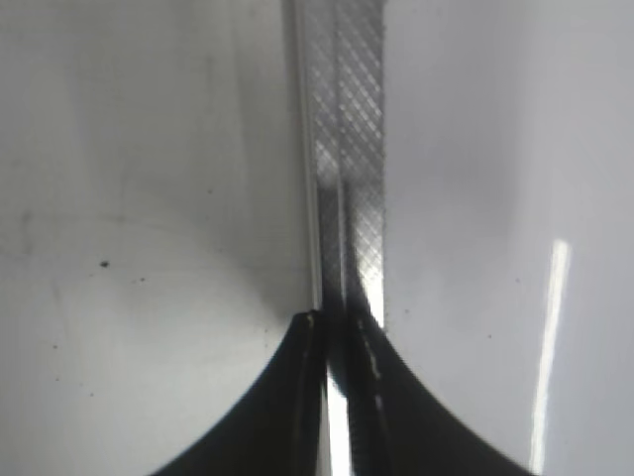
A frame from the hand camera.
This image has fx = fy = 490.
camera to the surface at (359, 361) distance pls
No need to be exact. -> Approx. 9 cm.
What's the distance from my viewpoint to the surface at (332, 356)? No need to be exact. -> Approx. 12 cm.
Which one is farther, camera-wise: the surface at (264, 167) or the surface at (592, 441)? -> The surface at (592, 441).
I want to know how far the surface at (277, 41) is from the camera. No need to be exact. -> Approx. 10 cm.
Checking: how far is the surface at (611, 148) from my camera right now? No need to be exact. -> Approx. 12 cm.
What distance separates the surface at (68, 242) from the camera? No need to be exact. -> Approx. 11 cm.
